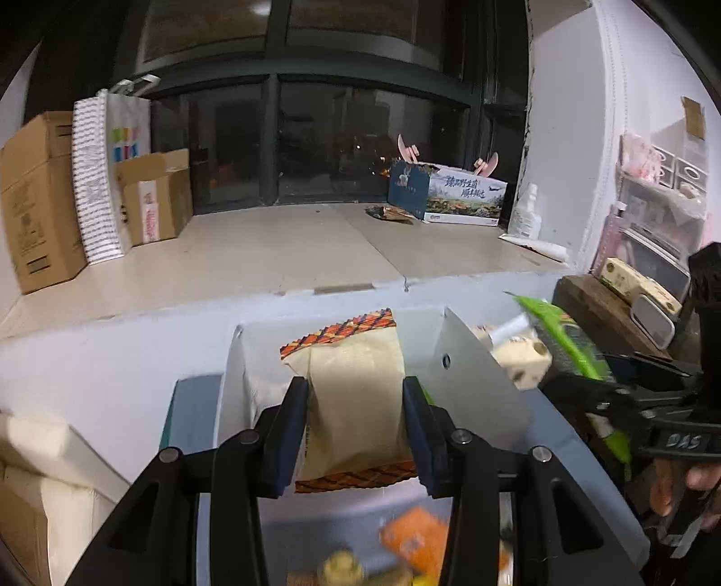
how much farther the spot at pixel 393,186 is than the table near 563,433: 0.505 m
estimated depth of the spot at pixel 297,354: 0.127 m
the spot at pixel 308,168 observed depth: 0.775 m
distant one of the spot at pixel 422,310, the spot at pixel 539,276: The spot at pixel 539,276
the spot at pixel 344,164 depth estimate: 0.795 m
the spot at pixel 276,293 z-depth: 0.358 m
distance from the spot at pixel 539,276 to the table near 563,433: 0.355 m
